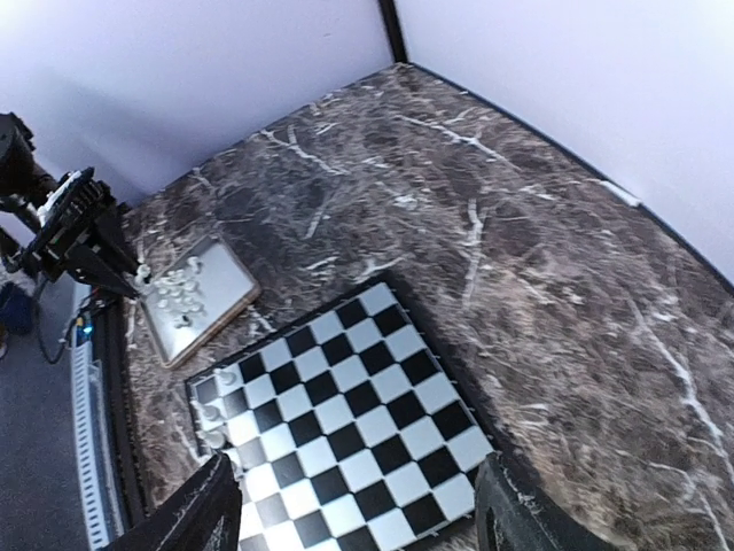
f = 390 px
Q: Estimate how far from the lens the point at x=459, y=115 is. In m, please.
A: 0.624m.
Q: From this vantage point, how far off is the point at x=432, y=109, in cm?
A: Roughly 65.2cm.
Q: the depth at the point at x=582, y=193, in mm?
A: It's roughly 459mm from the lens.
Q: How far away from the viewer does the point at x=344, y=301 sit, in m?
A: About 0.444m.
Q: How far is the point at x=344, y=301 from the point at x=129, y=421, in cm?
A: That's roughly 33.2cm.
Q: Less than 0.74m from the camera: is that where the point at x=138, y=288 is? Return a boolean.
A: True
